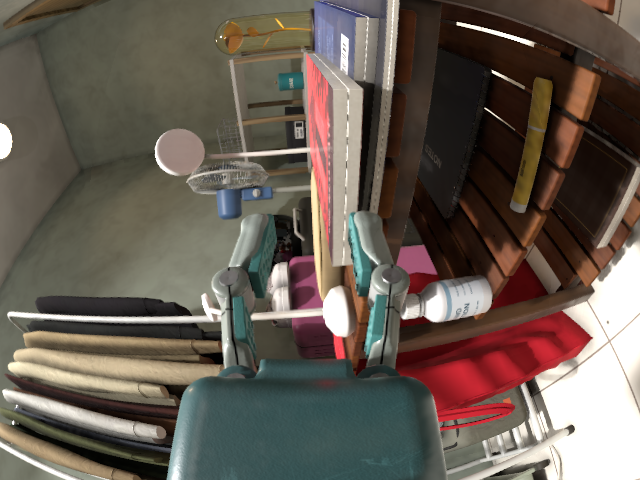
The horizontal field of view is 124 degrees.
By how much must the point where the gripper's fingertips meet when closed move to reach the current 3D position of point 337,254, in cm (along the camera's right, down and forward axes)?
(1.4, 0.8, 6.2)

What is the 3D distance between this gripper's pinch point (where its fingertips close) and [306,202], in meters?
1.123

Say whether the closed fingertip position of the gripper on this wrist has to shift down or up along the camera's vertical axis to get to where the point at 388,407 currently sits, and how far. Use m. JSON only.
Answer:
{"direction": "down", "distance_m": 0.032}

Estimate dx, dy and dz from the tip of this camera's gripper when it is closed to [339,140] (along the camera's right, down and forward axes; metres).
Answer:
(0.013, -0.048, 0.013)

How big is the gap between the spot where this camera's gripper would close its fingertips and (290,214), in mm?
1476

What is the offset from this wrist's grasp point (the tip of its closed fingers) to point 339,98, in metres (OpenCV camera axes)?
(0.012, -0.063, 0.000)

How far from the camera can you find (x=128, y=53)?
161.9 cm

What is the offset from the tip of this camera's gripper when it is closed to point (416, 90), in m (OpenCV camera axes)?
(0.065, -0.097, 0.046)

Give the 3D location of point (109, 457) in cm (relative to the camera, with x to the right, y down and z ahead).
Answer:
(-49.8, 51.5, 43.6)

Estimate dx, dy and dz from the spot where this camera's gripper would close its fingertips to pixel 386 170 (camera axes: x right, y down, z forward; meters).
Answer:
(0.043, -0.042, 0.050)

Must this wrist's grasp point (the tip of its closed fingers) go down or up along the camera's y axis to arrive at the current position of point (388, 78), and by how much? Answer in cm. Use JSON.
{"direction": "up", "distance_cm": 7.9}

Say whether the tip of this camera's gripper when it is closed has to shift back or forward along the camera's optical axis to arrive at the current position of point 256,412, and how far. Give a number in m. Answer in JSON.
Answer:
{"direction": "back", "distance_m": 0.070}

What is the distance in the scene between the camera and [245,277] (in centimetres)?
9.5

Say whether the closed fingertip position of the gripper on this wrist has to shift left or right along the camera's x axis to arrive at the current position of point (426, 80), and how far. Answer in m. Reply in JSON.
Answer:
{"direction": "right", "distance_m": 0.071}

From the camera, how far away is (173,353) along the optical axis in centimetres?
57.3

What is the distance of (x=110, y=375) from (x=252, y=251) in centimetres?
63.2

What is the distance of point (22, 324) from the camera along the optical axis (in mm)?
998

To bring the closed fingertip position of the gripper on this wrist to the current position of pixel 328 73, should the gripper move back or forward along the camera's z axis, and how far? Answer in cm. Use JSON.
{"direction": "forward", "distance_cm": 3.0}

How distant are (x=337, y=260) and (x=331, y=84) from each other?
0.105 meters
